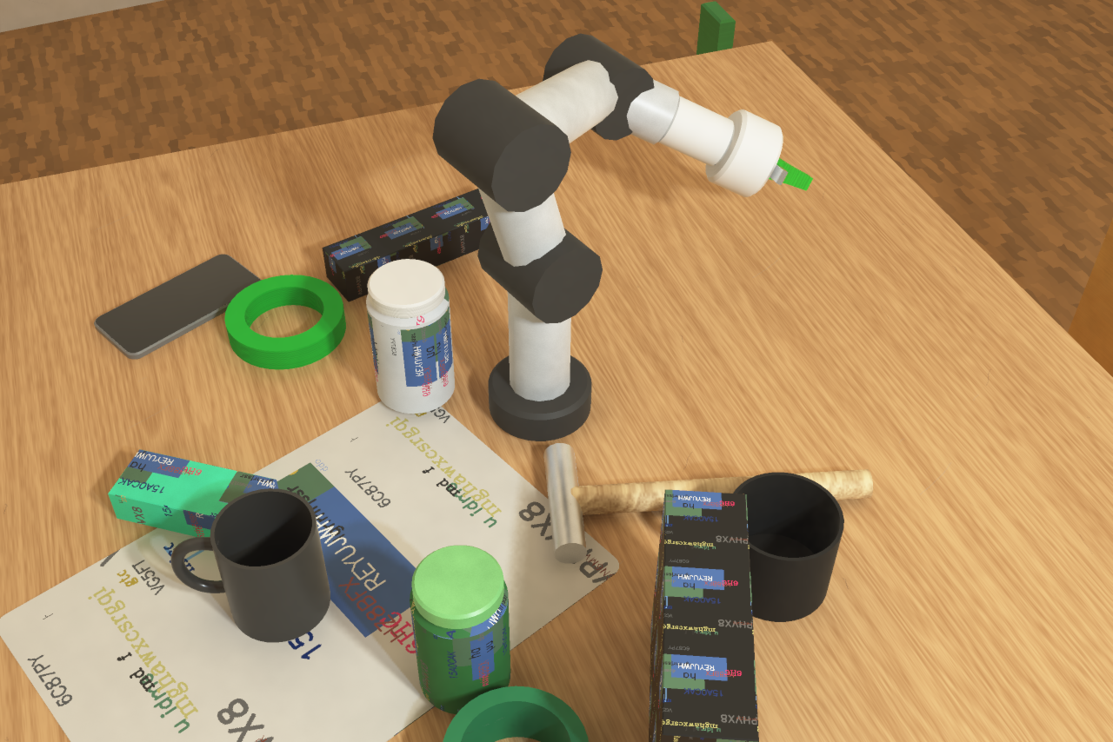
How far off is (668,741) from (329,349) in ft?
1.95

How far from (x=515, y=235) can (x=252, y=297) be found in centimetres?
37.0

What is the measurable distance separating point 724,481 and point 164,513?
0.46 meters

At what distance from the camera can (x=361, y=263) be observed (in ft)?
4.02

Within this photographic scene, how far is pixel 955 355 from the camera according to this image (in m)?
1.19

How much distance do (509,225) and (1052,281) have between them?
6.501ft

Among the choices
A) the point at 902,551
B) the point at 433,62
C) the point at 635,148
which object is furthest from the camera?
the point at 433,62

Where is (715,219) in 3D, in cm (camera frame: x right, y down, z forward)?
(17.4, -16.6, 135.0)

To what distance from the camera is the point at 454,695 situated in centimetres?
88.0

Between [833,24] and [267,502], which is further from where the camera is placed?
[833,24]

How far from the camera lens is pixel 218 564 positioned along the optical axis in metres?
0.91

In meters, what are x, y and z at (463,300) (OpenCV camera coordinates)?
(-0.095, -0.072, 1.247)

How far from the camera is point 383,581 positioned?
0.99 m

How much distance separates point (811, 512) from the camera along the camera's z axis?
3.243 ft

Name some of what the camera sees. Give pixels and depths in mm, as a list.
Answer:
- phone (175,307): 1223 mm
- mug (261,540): 974 mm

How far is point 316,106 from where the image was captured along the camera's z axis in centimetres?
308.5

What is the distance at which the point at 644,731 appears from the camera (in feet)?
2.94

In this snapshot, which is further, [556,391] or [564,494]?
[556,391]
